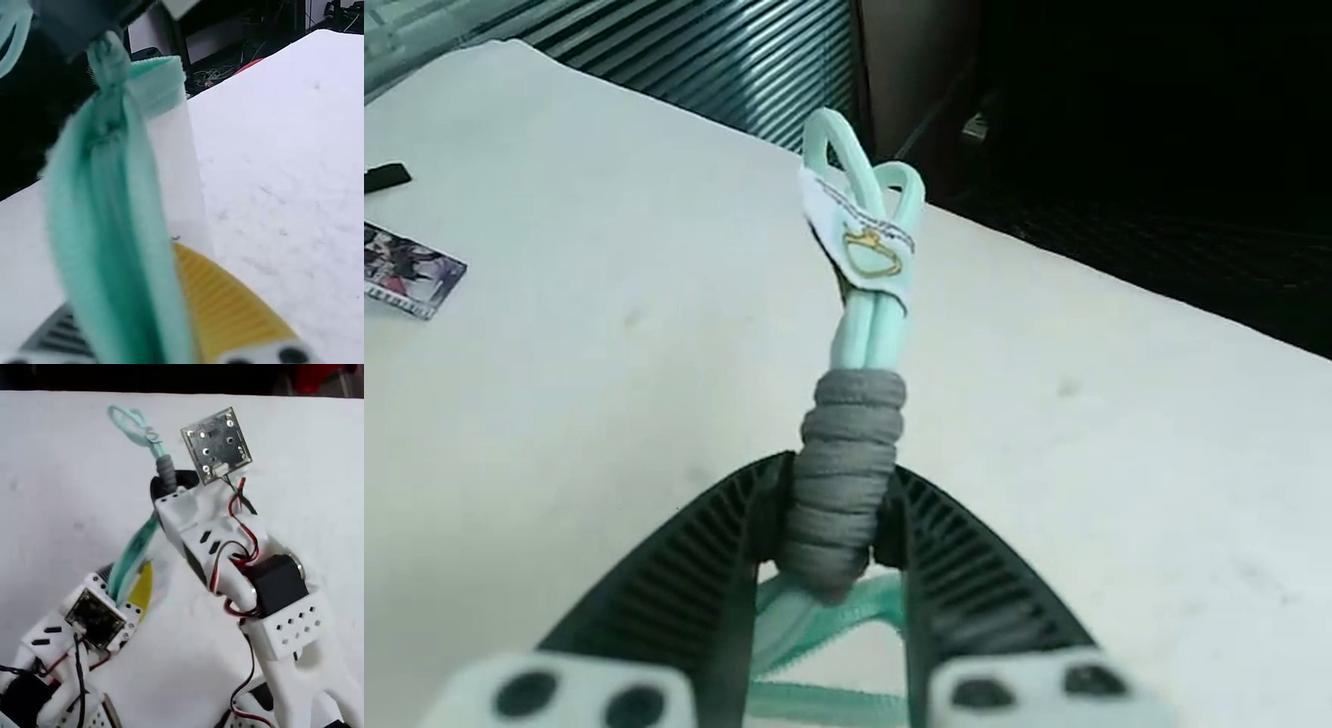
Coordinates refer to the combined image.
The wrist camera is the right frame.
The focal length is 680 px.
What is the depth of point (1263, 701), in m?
0.30
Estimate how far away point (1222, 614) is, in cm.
32.6
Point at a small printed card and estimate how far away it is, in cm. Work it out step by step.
Pixel: (401, 274)
Opposite edges: (390, 303), (417, 243)
Apparent size = √((417 − 390)² + (303 − 243)²) = 66 px
True size ≈ 4.3 cm
Distance = focal length × true size / apparent size = 680 × 4.3 / 66 = 44.3 cm
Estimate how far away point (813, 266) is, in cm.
44.4
